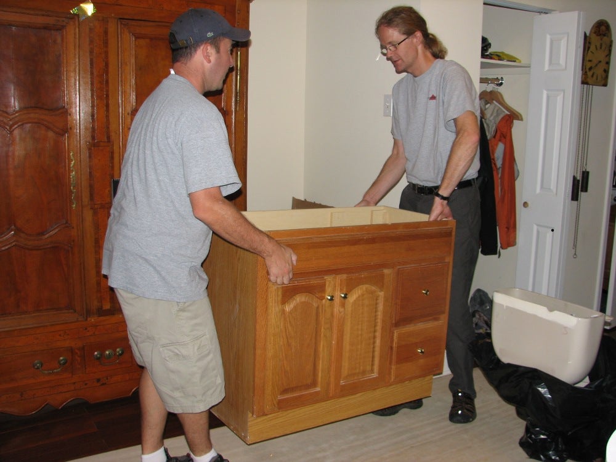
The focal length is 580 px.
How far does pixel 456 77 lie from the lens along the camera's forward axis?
2.33 metres

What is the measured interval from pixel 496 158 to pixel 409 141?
1244 millimetres

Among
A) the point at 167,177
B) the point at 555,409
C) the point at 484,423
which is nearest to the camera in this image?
the point at 167,177

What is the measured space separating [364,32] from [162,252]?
1.84 metres

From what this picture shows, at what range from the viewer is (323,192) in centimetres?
348

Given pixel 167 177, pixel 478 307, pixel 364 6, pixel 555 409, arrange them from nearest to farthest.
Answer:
pixel 167 177
pixel 555 409
pixel 364 6
pixel 478 307

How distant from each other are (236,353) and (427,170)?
113 cm

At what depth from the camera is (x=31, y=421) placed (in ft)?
8.25

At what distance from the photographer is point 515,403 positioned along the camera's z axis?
221cm

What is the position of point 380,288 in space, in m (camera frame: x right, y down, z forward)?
(0.26, 0.21, 2.10)

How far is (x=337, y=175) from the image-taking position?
11.0 ft

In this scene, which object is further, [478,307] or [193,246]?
[478,307]

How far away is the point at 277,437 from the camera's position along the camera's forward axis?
2031 mm

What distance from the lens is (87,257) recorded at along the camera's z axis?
249 cm

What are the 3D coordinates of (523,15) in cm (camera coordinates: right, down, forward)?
(136, -136, 365)

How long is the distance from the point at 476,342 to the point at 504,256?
1.58 meters

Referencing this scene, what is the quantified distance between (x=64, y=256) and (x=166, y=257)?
37.5 inches

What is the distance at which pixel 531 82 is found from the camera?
3.37 metres

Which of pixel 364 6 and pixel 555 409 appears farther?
pixel 364 6

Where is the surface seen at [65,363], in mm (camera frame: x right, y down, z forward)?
(-1048, 571, 2506)

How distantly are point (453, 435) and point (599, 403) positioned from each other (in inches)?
22.9

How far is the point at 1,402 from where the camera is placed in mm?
2396

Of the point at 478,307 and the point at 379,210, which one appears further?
the point at 478,307
